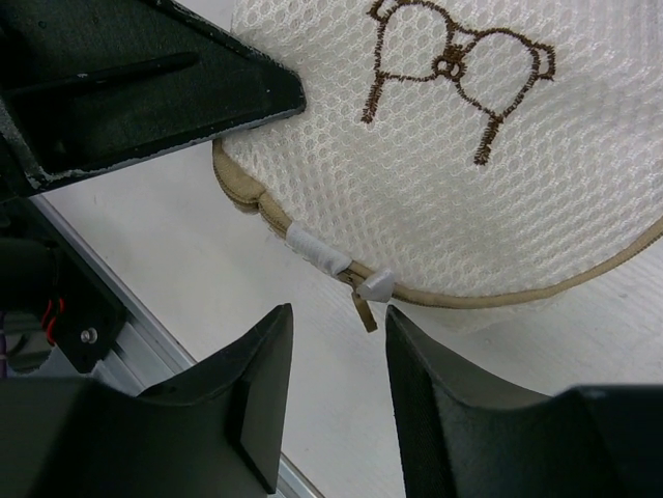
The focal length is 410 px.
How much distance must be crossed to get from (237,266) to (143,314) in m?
0.099

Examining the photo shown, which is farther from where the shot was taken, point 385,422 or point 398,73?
point 385,422

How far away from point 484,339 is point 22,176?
225 millimetres

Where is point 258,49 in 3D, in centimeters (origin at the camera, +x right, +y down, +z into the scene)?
(-2.7, -6.7, 13.2)

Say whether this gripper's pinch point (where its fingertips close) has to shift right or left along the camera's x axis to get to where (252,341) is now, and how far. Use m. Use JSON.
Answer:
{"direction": "left", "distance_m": 0.021}

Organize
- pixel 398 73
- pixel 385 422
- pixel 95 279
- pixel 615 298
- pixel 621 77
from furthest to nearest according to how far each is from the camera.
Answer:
pixel 95 279
pixel 385 422
pixel 615 298
pixel 398 73
pixel 621 77

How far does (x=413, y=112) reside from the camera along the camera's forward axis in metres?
0.119

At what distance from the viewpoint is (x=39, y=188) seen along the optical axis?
11.0 cm

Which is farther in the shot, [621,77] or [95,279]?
[95,279]

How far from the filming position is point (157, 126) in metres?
0.121

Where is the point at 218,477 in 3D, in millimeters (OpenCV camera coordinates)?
(-19, 35, 64)

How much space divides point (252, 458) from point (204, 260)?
25.6cm

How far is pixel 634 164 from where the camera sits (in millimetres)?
102

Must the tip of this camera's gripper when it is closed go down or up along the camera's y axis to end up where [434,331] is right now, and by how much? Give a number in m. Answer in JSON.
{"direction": "down", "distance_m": 0.028}

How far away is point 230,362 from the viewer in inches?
3.56

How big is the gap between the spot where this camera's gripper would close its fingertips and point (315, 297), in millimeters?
133

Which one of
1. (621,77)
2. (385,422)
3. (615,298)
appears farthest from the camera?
(385,422)

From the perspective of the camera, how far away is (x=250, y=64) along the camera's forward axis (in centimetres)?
12.7

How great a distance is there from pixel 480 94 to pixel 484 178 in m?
0.023

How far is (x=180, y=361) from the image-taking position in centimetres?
31.8

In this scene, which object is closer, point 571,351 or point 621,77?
point 621,77

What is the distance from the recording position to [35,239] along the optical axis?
1.208 feet

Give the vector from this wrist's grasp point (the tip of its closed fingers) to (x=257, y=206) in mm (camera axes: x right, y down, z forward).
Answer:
(-26, -34, -13)

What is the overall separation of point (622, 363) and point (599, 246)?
144mm

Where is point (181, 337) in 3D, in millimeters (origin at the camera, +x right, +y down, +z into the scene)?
(-126, 65, 323)

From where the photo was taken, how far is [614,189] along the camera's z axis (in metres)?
0.104

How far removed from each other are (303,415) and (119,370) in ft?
0.566
